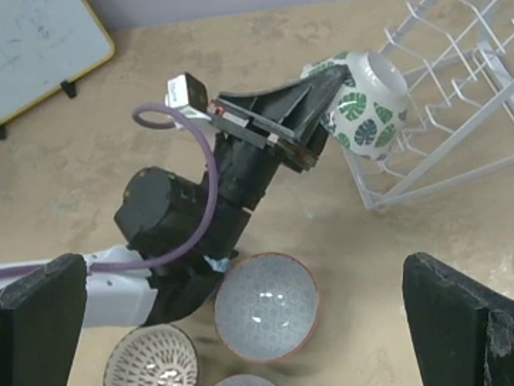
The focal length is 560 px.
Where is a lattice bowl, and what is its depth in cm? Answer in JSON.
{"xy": [154, 365], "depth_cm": 61.1}
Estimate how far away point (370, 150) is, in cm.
51.9
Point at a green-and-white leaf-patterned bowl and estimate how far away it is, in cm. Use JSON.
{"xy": [366, 116], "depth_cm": 50.0}
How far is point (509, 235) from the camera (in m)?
0.575
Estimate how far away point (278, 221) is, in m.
0.683
